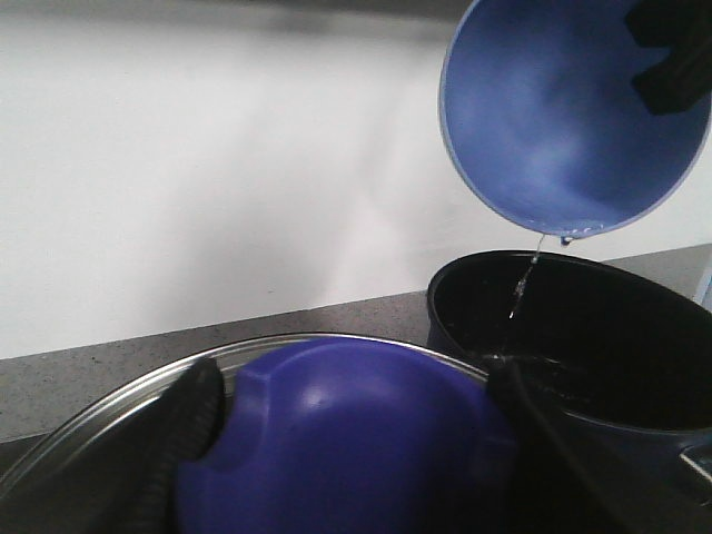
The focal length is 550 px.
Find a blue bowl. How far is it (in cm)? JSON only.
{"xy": [354, 436], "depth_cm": 9.4}
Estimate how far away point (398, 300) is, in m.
0.592
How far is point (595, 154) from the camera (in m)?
0.332
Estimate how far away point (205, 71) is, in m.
0.412
